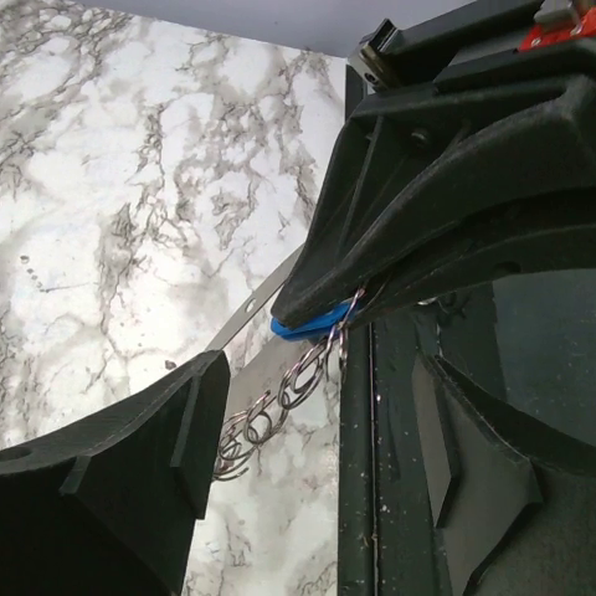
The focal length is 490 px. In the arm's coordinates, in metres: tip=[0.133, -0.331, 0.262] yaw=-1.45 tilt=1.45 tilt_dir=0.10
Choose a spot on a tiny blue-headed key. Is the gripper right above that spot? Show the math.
Tiny blue-headed key: at (314, 329)
Spot straight below the gripper: (266, 508)
Error right in the image ~ -0.001 m
Error up in the image ~ 0.020 m
Image right, in the arm's axes = (cos(yaw), sin(yaw)) = (cos(-1.45), sin(-1.45)) = (0.121, -0.993)
Image up, in the arm's axes = (-sin(yaw), cos(yaw)) = (0.993, 0.121)
Move = error right * image right + error up * image up = -0.001 * (0.121, -0.993) + 0.020 * (0.993, 0.121) = (0.020, 0.003) m
Goal = tip + move = (0.133, -0.331) + (0.020, 0.003) = (0.153, -0.328) m
Length of the move = sqrt(0.020**2 + 0.003**2) = 0.02022 m
Lined up (within 0.02 m)? 0.02022 >= 0.02, so no
